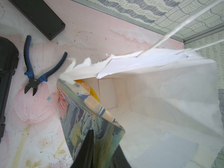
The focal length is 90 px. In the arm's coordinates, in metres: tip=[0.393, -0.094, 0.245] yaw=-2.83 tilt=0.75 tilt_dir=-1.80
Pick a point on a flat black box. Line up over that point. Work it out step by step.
Flat black box: pixel (40, 14)
Spot straight below the gripper: (69, 110)
Gap right in the image ≈ -0.094 m
Gap up in the image ≈ 0.256 m
Image right, in the arm's axes = (cos(yaw), sin(yaw)) = (cos(-2.83), sin(-2.83)) = (-0.952, -0.307)
Image up, in the arm's axes = (-sin(yaw), cos(yaw)) = (0.307, -0.952)
Move = gap right × image right + gap up × image up = -0.094 × (-0.952, -0.307) + 0.256 × (0.307, -0.952) = (0.168, -0.215) m
New position = tip + move = (0.393, -0.094) + (0.168, -0.215) = (0.561, -0.309) m
Length of the move = √(0.168² + (-0.215)²) = 0.273 m
Lined up already (within 0.02 m)? 0.273 ≥ 0.02, so no
